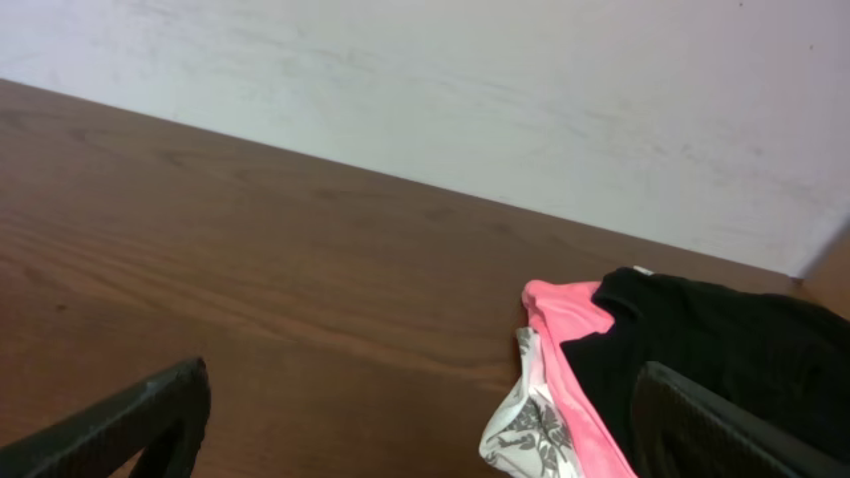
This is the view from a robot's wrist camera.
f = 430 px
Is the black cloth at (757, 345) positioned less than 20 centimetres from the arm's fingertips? no
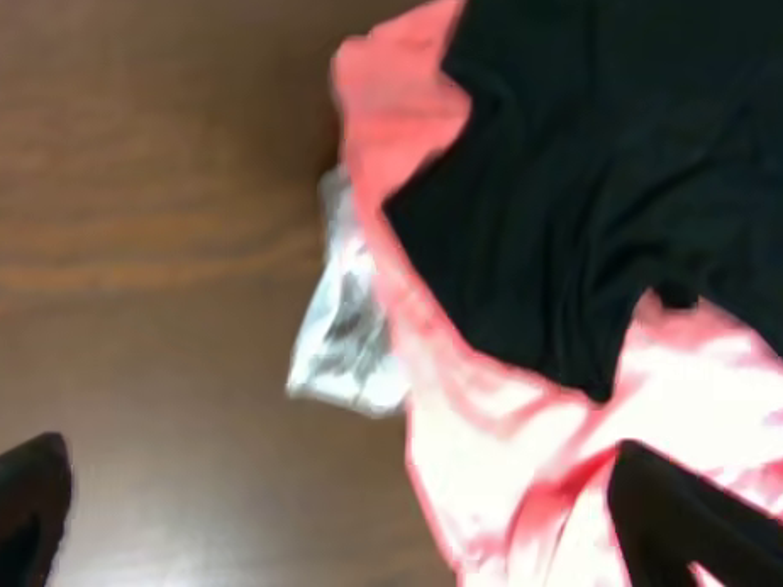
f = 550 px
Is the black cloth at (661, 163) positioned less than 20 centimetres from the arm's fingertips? no
